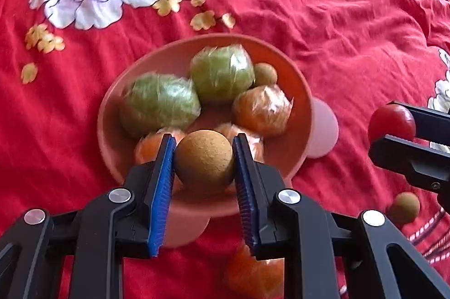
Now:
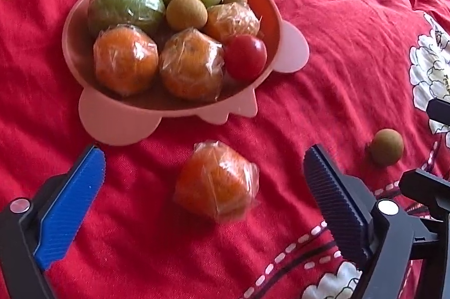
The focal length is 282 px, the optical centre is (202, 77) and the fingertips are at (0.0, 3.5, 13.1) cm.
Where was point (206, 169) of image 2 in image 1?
[256, 268]
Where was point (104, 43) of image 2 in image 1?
[147, 152]
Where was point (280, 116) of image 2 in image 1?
[313, 197]
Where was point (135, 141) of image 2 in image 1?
[187, 242]
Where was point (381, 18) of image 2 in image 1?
[401, 70]
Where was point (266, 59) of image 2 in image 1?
[300, 147]
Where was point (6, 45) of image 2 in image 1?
[38, 143]
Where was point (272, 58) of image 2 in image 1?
[305, 144]
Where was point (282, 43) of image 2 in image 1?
[314, 126]
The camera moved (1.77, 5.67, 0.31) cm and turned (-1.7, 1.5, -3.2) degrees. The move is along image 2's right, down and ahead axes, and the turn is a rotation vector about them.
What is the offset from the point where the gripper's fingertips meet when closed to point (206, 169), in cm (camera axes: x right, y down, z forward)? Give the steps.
Same point in image 1: (256, 268)
Lens distortion: too large to triangulate
Depth by eye ≈ 12.5 cm
Right of the camera = (x - centre x) × depth / focal length = (206 - 202) × 12.5 / 282 = 0.2 cm
Down from the camera = (y - centre y) × depth / focal length = (169 - 77) × 12.5 / 282 = 4.1 cm
Offset = (right, down, depth) - fingertips = (0.2, 4.1, 12.5) - (0.0, 3.5, 13.1) = (0.2, 0.6, -0.6) cm
Between the fingers? yes
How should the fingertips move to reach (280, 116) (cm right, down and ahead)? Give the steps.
Same point in image 1: (313, 197)
Lens distortion: too large to triangulate
Depth by eye ≈ 17.1 cm
Right of the camera ≈ 4.9 cm
Down from the camera ≈ 2.5 cm
Offset = (right, down, depth) - fingertips = (4.9, 2.5, 17.1) - (0.0, 3.5, 13.1) = (4.9, -1.0, 4.0) cm
Between the fingers? no
